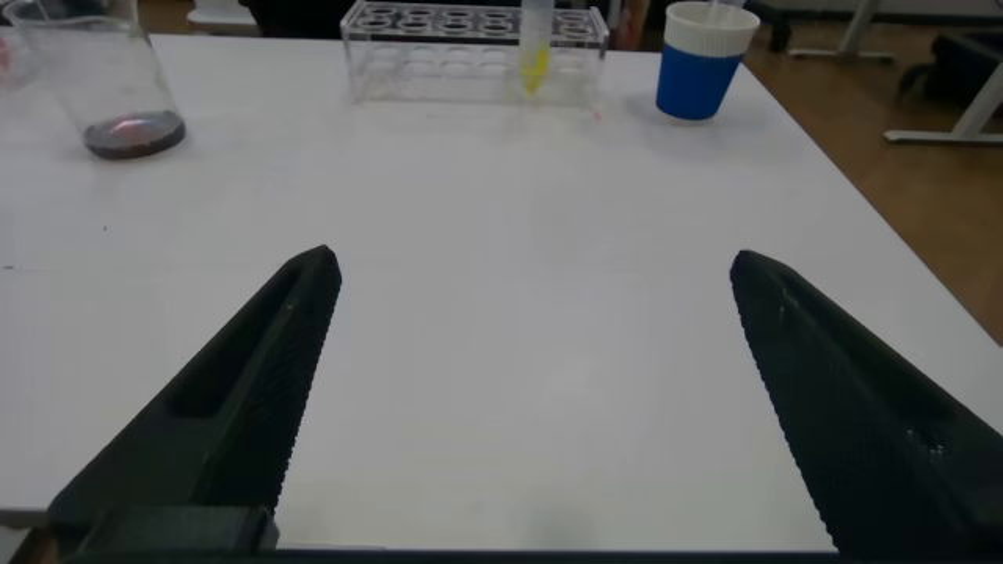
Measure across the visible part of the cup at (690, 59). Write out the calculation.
Physical size ≈ 6.3 cm
Endpoints: (664, 57), (737, 65)
Apparent size = sqrt((737 - 664)^2 + (65 - 57)^2) = 73 px
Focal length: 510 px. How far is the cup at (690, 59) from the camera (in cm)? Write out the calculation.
Distance from the camera = focal length * physical size / apparent size = 510 * 6.3 / 73 = 44.0 cm
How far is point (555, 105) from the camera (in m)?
0.51
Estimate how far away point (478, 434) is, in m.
0.25
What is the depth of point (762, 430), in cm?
25.3
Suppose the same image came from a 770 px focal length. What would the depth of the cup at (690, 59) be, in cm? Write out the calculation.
Distance from the camera = focal length * physical size / apparent size = 770 * 6.3 / 73 = 66.5 cm
